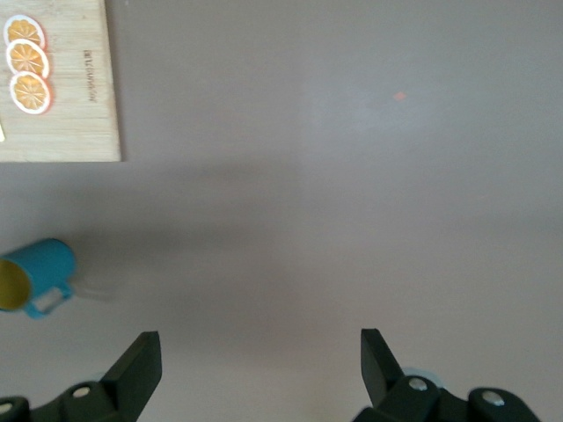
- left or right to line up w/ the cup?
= left
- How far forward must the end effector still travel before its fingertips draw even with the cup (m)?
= 0.295
